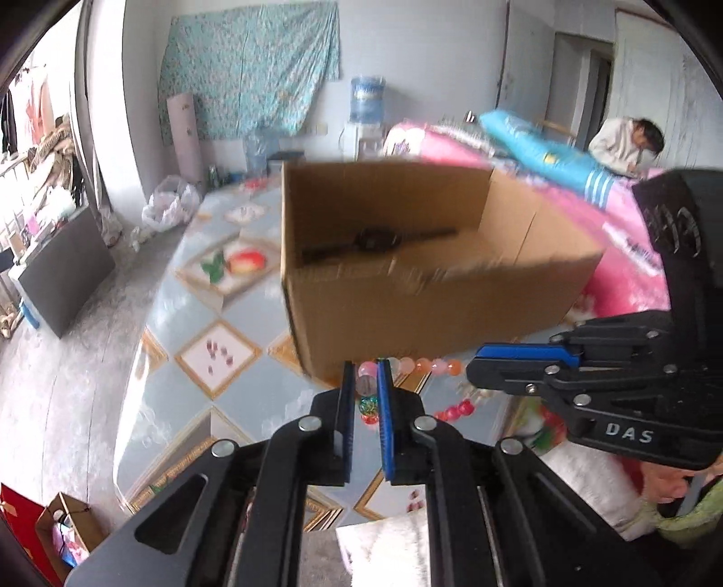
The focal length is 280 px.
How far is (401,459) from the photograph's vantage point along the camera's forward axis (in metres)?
0.070

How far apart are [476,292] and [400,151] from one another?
0.868 metres

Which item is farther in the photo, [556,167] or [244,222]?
[556,167]

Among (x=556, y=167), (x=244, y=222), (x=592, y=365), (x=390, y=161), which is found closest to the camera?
(x=592, y=365)

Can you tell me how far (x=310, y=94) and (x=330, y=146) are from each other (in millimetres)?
478

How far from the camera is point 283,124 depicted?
5.596 ft

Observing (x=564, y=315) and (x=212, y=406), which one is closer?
(x=212, y=406)

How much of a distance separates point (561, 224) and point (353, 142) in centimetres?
199.9

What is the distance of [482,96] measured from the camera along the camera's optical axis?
180.7 cm

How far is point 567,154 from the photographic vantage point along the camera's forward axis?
0.794 meters

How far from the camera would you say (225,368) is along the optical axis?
22.4 centimetres

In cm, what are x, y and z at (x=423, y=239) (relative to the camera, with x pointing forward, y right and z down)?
(38.7, 8.7, -9.4)

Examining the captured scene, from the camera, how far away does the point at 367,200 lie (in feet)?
1.129

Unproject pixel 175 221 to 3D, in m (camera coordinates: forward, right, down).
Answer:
(1.296, -1.097, -0.480)

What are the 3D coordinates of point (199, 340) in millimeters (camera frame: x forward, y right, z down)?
(241, -163, 36)

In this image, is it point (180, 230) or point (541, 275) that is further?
point (180, 230)

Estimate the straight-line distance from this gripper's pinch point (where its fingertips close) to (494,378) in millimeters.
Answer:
79

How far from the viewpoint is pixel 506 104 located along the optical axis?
1.860 m

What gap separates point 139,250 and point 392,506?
1.690 m

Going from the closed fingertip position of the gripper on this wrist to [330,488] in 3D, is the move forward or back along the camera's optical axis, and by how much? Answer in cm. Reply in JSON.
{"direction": "forward", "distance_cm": 3.1}

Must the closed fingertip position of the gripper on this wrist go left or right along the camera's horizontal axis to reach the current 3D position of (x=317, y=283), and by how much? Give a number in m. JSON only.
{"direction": "left", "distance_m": 0.025}

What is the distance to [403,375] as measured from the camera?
228 millimetres

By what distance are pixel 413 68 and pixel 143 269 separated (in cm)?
232.3

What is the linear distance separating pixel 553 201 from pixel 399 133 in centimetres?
62.2

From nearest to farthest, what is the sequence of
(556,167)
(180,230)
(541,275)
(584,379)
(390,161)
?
1. (584,379)
2. (541,275)
3. (390,161)
4. (556,167)
5. (180,230)

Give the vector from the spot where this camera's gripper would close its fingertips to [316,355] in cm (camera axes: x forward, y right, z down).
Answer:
(7.2, -3.4, 0.4)

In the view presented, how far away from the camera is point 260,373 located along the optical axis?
0.224 meters
